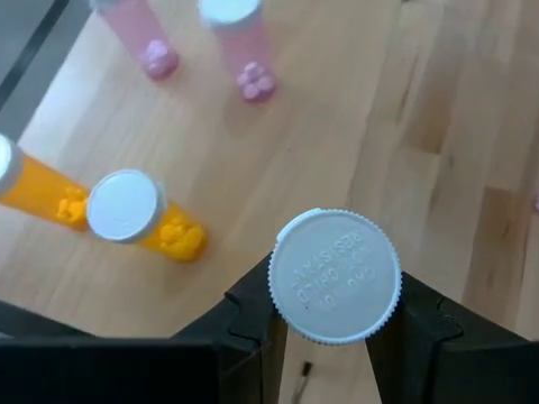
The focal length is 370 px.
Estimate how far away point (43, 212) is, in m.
0.170
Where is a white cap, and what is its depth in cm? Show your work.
Position in the image: (334, 269)
Opposite edges: (268, 276), (401, 276)
Size in the image = 401 - 268 = 133 px
Actual size ~ 2.6 cm
Distance = focal length * actual size / size in the image = 370 * 2.6 / 133 = 7.2 cm
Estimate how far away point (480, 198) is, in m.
0.331
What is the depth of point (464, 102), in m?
0.361
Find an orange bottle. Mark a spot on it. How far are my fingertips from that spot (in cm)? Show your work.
Where the fingertips would meet: at (329, 268), depth ~ 11.0 cm
Orange bottle: at (131, 214), depth ~ 12.6 cm
Ahead = object depth - fingertip depth = 12.6 - 11.0 = 1.6 cm
Right of the fingertips ~ -6.7 cm
Down from the fingertips ~ -1.6 cm
Straight-line distance = sqrt(ahead**2 + right**2 + down**2) = sqrt(1.6**2 + (-6.7)**2 + (-1.6)**2) = 7.1 cm
